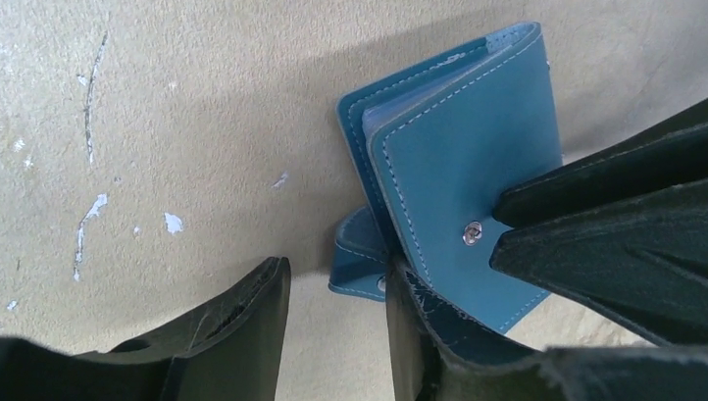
[request] How far away does the spot at pixel (x=254, y=202) sit from the point where this was shot?
[reply] 141mm
[request] How far away does the spot at pixel (x=49, y=275) sit from the point where this was shot?
[reply] 130mm
[request] How far away does the spot at pixel (x=38, y=45) sit from the point where this was shot?
[reply] 108mm
